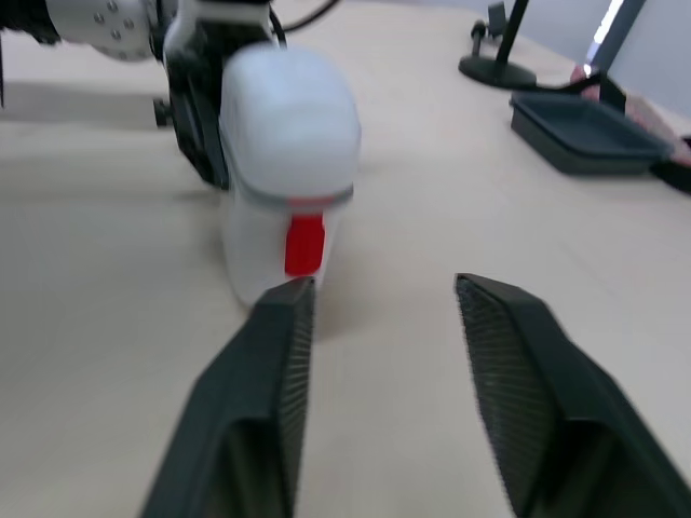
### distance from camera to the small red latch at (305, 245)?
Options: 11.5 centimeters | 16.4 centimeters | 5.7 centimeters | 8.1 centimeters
16.4 centimeters

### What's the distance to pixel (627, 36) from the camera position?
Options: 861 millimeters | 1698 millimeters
861 millimeters

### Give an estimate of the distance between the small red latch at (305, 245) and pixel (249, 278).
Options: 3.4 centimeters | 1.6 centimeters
3.4 centimeters

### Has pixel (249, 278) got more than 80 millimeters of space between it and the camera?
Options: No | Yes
Yes

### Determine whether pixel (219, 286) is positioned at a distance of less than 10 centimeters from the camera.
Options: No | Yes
No

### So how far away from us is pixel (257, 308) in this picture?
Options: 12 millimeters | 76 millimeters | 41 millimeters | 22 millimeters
76 millimeters

